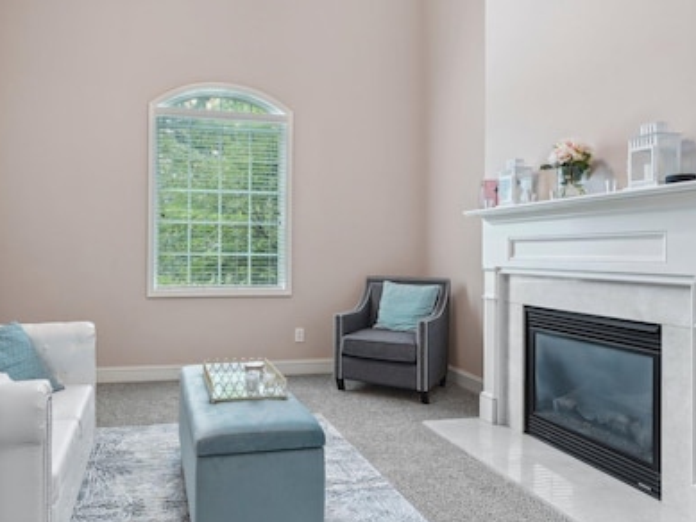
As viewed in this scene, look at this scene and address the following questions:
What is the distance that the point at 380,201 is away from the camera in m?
5.36

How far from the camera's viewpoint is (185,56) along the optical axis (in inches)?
185

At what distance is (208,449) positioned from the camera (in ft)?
6.13

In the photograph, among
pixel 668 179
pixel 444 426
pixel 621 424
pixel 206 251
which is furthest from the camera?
pixel 206 251

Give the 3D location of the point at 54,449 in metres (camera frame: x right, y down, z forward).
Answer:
(-1.08, 0.70, 1.90)

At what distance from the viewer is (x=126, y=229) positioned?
14.9 feet

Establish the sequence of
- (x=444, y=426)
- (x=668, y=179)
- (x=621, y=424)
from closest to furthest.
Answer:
(x=668, y=179), (x=621, y=424), (x=444, y=426)

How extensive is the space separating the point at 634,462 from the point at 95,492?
2564mm

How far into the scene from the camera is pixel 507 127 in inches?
147

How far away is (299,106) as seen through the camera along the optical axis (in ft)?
16.7

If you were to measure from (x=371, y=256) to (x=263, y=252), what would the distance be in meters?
1.03

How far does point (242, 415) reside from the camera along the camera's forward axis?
2.04 metres

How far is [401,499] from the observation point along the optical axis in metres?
2.60

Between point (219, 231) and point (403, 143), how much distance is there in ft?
6.48

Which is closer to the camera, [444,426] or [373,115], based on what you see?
[444,426]

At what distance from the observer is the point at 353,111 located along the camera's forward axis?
17.3 feet

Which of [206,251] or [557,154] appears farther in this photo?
[206,251]

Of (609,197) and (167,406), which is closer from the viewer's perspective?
(609,197)

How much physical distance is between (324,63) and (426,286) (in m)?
2.28

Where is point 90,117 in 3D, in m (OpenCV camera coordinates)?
(-2.22, -1.24, 4.44)

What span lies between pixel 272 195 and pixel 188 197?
0.78 m

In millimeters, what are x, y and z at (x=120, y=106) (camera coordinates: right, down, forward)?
(-1979, -1349, 4522)

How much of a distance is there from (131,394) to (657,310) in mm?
3535
